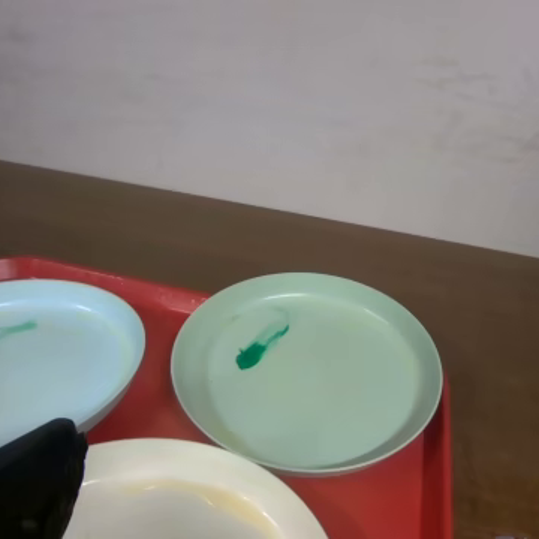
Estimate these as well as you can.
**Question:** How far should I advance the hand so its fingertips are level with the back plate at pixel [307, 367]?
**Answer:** In the pointing direction, the distance still to close between the jaws and the back plate at pixel [307, 367] is 0.223 metres.

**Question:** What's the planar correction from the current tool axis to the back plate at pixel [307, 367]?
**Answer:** Aligning the claw with the back plate at pixel [307, 367] in the tool frame takes 0.004 metres left and 0.144 metres down.

